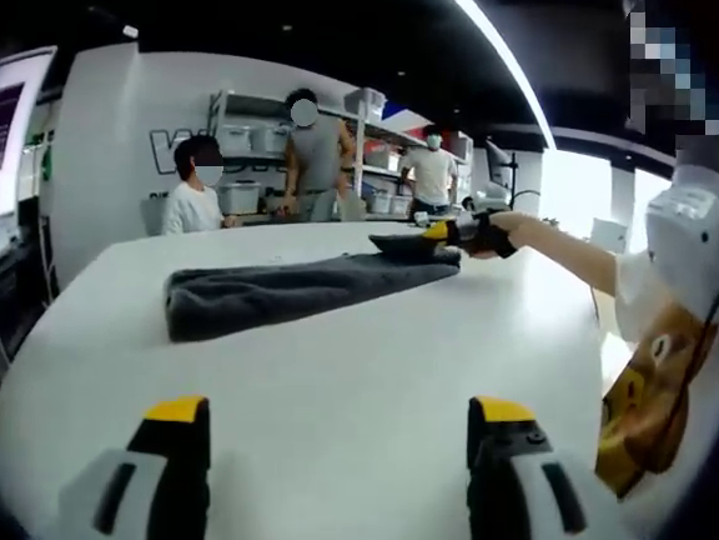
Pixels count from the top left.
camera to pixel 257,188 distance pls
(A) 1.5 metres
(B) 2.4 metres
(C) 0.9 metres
(B) 2.4 metres
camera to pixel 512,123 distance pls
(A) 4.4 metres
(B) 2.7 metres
(A) 4.4 metres
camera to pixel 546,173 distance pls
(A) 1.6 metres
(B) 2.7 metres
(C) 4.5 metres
(C) 4.5 metres
